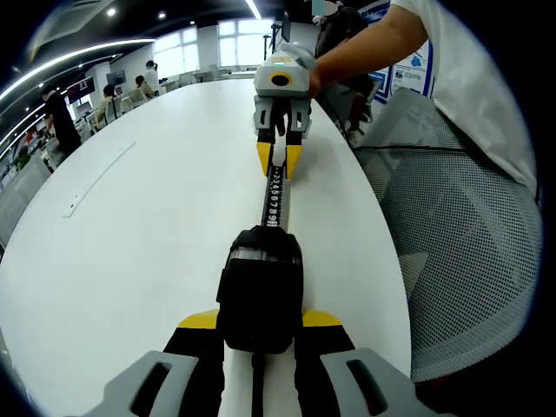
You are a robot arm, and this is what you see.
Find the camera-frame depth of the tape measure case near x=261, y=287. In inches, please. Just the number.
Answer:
3
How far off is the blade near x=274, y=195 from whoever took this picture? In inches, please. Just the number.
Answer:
10
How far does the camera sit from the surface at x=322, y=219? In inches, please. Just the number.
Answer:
9
